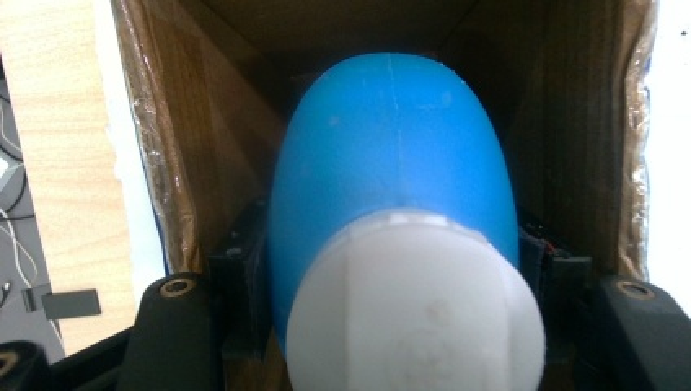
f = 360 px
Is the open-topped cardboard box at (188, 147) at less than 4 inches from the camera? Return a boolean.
true
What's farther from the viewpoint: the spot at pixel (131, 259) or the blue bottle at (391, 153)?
spot at pixel (131, 259)
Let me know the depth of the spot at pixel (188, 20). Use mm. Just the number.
78
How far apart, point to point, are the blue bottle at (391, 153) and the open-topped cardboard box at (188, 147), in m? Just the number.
0.042
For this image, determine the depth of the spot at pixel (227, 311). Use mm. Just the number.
68
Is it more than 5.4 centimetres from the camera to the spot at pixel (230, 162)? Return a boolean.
true
